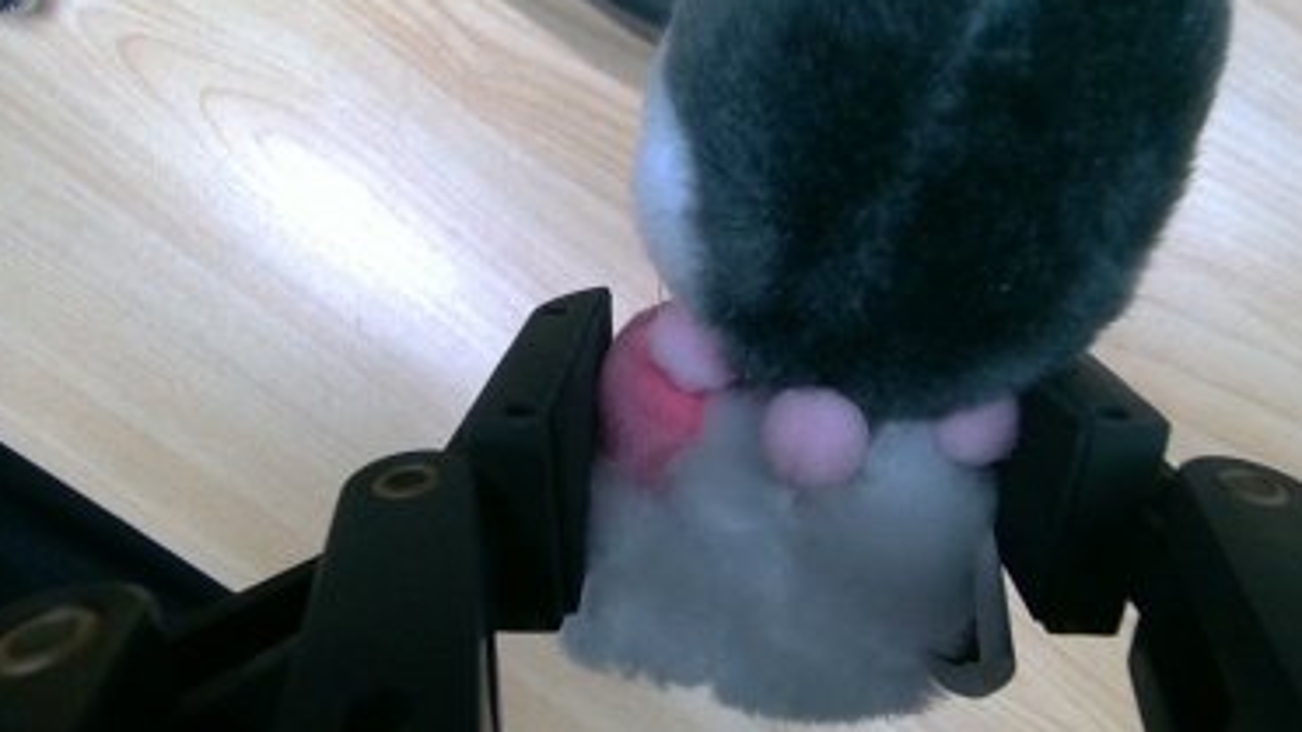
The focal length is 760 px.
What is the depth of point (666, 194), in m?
0.074
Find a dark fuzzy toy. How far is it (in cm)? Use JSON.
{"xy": [946, 57], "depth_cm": 6.3}
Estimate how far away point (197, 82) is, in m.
0.236
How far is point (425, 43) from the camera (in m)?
0.232
